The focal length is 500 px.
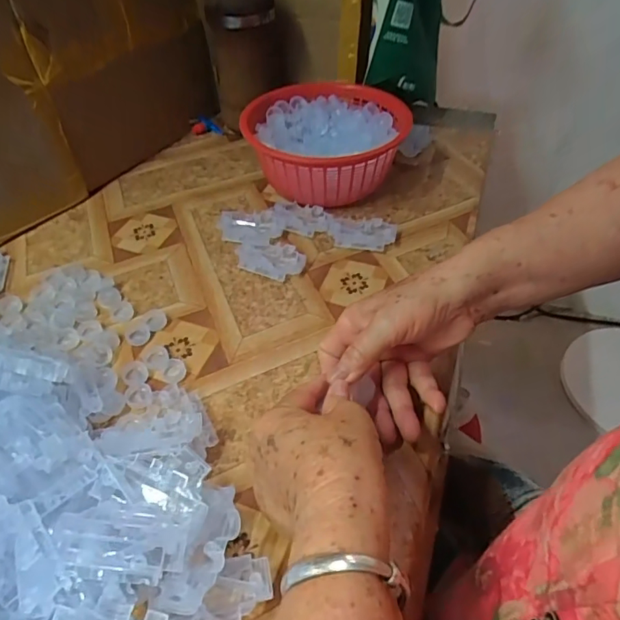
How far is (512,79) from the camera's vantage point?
39.79 inches

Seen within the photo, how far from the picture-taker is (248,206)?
0.59 metres

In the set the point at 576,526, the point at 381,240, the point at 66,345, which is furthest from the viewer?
the point at 381,240

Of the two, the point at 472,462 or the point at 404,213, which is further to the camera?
the point at 404,213

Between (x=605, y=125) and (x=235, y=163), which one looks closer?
(x=235, y=163)

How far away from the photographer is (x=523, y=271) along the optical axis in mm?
343

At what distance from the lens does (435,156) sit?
645mm

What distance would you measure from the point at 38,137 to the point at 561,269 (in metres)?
0.53

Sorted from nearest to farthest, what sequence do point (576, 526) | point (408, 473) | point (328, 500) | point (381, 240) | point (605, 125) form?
point (328, 500) < point (576, 526) < point (408, 473) < point (381, 240) < point (605, 125)

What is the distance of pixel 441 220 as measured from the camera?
0.55 metres

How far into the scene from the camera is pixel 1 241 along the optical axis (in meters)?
0.55

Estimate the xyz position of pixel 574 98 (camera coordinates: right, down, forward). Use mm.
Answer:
(594, -476, 1129)

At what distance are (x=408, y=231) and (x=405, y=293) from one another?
0.705 feet

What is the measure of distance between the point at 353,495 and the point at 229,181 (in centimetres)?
49.1

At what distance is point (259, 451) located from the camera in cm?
28.4

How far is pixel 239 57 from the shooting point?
76.5 cm

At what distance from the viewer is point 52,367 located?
14.10 inches

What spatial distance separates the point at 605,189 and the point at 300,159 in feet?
0.90

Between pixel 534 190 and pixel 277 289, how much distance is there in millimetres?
999

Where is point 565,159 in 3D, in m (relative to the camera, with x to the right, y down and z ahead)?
(0.623, -0.368, 1.224)

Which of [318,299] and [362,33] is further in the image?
[362,33]

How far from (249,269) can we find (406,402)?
218mm

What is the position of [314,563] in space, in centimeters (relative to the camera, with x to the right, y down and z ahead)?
(0.2, 10.7, 21.2)
